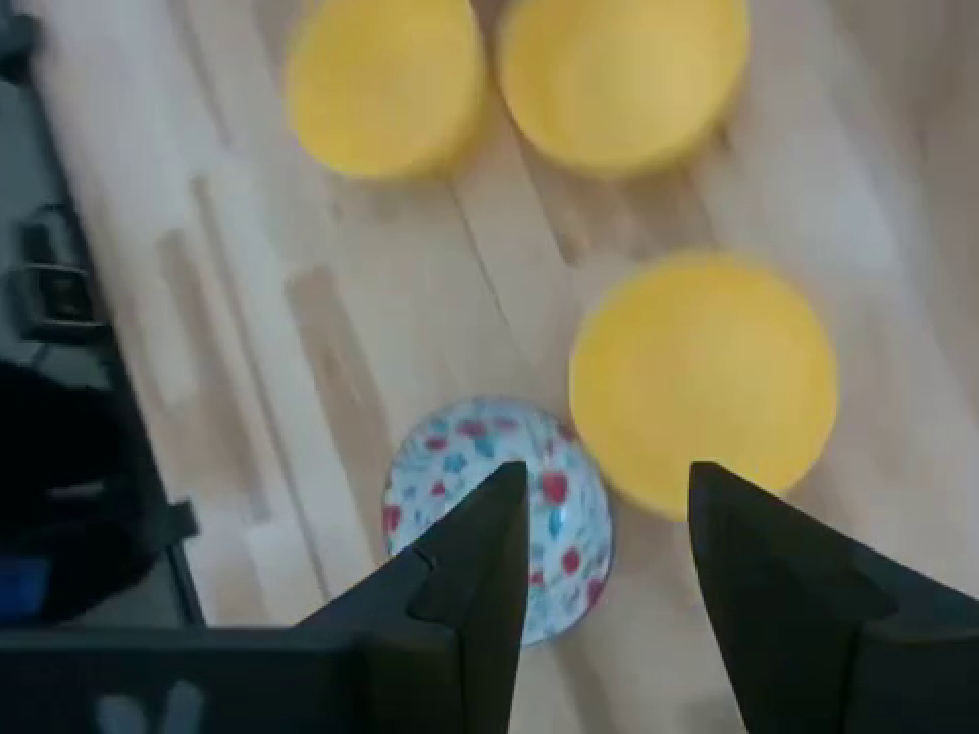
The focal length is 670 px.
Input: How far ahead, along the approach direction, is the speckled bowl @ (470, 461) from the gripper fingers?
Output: about 20.2 cm
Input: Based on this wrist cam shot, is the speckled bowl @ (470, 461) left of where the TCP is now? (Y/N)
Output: Y
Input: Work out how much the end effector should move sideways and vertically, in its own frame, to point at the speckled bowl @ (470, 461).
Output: 4.9 cm left / 10.4 cm down
